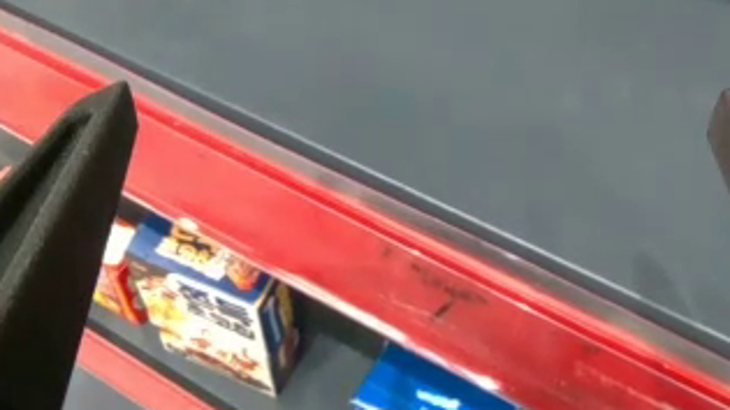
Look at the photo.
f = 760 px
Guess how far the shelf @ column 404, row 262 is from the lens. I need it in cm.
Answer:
About 27.0 centimetres.
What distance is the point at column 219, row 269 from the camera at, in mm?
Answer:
About 533 millimetres.
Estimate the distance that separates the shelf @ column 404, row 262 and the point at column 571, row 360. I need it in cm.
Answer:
About 6.4 centimetres.
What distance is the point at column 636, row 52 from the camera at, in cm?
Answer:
About 30.3 centimetres.
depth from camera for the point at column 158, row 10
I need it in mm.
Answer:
About 305 millimetres.
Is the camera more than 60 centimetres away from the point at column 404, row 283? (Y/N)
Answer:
N.
